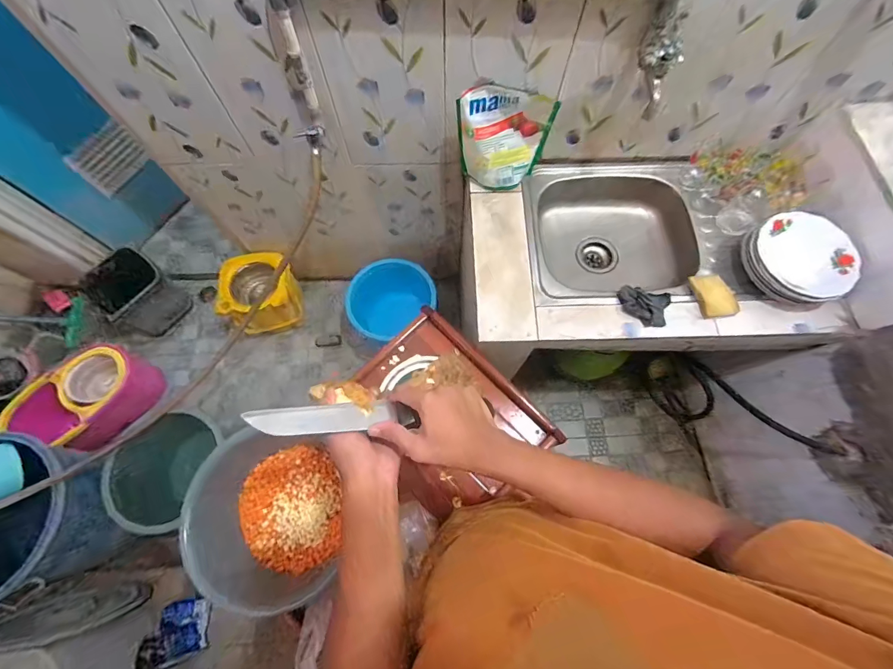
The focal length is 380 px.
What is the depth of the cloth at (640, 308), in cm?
84.6
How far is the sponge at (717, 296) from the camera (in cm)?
84.2
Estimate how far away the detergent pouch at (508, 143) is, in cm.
84.9
